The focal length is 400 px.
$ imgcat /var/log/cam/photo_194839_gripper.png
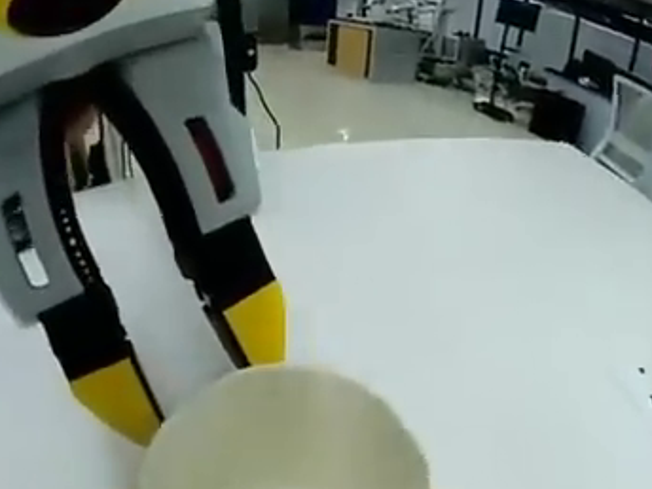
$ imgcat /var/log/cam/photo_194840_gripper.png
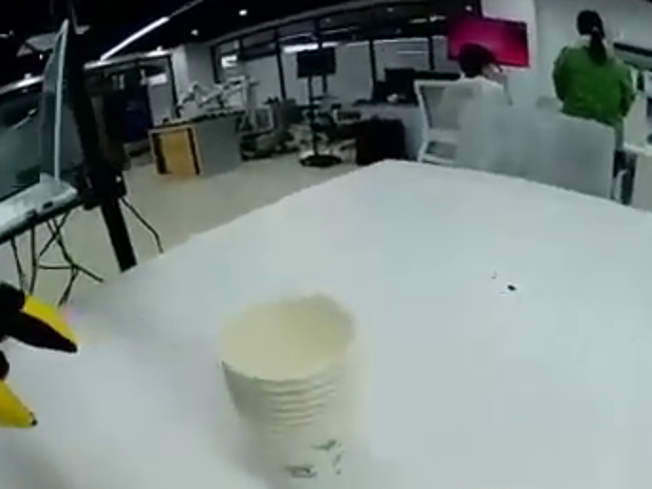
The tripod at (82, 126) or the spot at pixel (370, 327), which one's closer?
The spot at pixel (370, 327)
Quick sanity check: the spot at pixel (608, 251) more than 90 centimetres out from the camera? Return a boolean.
False
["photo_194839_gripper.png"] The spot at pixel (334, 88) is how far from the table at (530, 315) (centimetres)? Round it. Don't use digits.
Three hundred seventy-nine centimetres
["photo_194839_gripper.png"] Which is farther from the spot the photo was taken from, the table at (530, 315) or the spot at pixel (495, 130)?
The spot at pixel (495, 130)
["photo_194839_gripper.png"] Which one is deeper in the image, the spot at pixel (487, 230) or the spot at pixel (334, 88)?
The spot at pixel (334, 88)
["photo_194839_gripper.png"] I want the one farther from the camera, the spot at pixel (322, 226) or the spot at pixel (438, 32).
The spot at pixel (438, 32)
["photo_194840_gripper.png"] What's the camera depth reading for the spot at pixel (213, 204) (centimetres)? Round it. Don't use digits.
Three hundred thirty-two centimetres
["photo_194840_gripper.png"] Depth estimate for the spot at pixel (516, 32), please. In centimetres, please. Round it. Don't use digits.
Two hundred twenty-three centimetres
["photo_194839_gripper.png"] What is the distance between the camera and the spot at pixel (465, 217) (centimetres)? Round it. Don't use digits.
Forty-five centimetres
